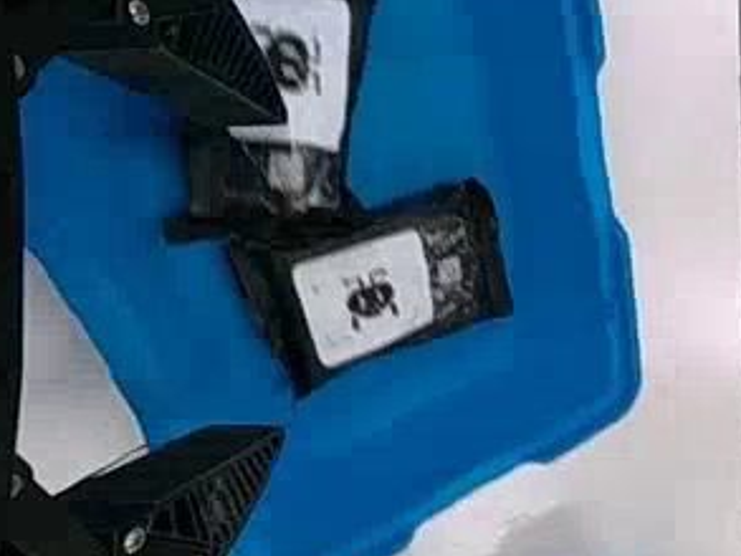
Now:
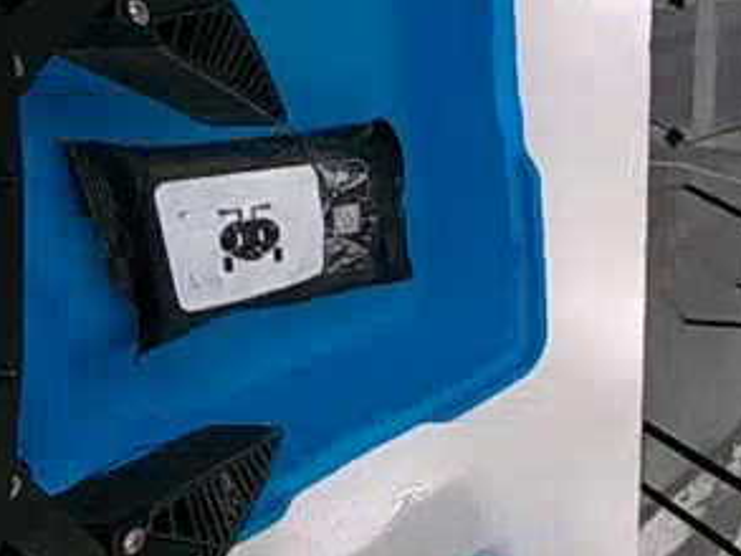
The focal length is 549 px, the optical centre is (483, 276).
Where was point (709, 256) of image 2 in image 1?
out of view
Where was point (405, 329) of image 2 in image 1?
[509, 372]
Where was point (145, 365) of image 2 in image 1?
[300, 410]
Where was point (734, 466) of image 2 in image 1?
out of view
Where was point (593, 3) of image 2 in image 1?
[678, 52]
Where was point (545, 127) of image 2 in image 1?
[635, 174]
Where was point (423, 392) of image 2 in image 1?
[526, 435]
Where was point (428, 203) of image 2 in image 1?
[526, 258]
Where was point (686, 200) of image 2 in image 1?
out of view
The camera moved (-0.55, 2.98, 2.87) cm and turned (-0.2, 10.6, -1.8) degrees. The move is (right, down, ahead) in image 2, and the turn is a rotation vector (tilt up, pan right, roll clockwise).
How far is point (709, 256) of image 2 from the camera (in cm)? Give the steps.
Match in image 1: out of view, so can't triangulate
Estimated depth ≈ 210.4 cm
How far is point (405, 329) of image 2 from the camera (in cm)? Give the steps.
Match in image 1: (509, 372)
Lens distortion: small
Without the rotation = (509, 372) rotated by (0.2, -10.6, 1.8) degrees = (404, 370)
Shift in y = 370 - 329 = 41 px
Pixels from centre = 370 - 276 = 94 px
Depth = (focal length * move down - pixels from centre * move ahead) / shift = (549 * 2.98 - 94 * 2.87) / 41 = (1636.02 - 269.78) / 41 = 1366.24 / 41 = 33.3 cm
